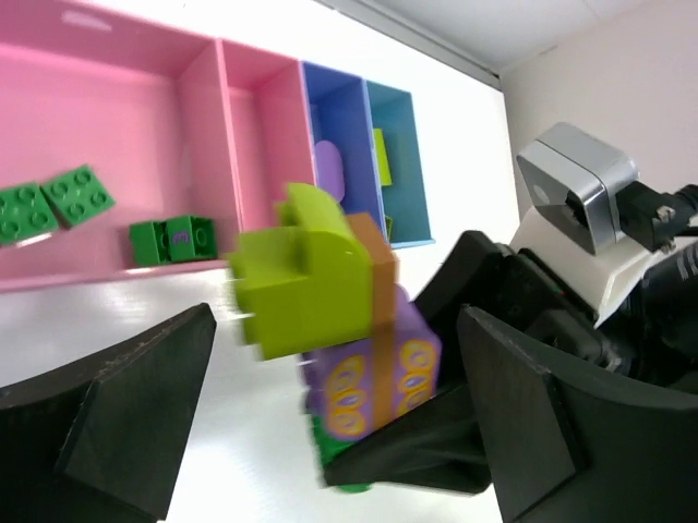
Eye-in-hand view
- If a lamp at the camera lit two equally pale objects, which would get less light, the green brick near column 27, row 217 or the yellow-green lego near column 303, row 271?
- The green brick
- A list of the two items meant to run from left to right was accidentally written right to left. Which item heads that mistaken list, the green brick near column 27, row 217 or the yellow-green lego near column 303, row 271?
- The yellow-green lego
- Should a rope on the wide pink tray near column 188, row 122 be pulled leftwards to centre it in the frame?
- No
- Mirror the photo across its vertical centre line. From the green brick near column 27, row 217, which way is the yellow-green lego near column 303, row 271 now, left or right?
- Left
